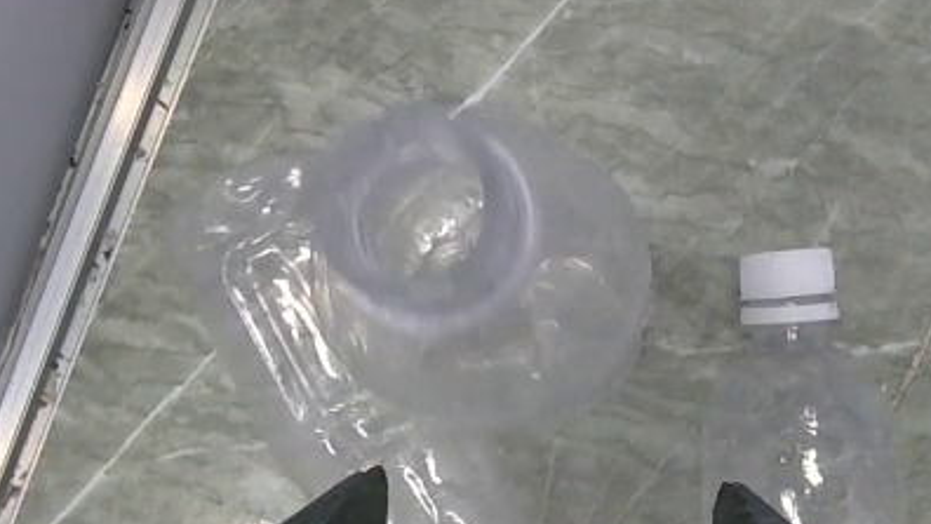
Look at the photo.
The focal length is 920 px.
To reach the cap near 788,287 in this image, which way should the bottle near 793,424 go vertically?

Up

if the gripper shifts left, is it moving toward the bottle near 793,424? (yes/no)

No

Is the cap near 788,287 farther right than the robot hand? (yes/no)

Yes

